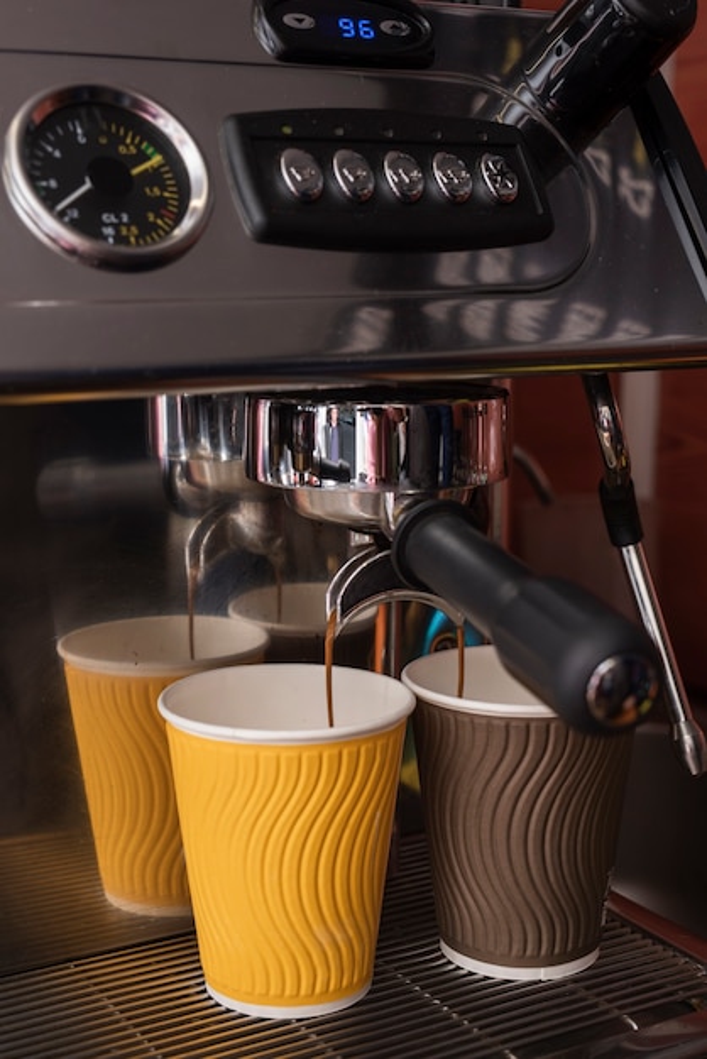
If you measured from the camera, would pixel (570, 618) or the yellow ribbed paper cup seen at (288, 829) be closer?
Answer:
pixel (570, 618)
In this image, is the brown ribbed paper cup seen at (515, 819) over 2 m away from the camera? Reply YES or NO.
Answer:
NO
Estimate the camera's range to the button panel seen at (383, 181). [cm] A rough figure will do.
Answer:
approx. 64 cm
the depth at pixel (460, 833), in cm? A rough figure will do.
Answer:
approx. 74 cm
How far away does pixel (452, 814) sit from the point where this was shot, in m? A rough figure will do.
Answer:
approx. 0.74 m
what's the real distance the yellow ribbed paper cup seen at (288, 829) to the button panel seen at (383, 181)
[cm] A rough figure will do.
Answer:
approx. 21 cm
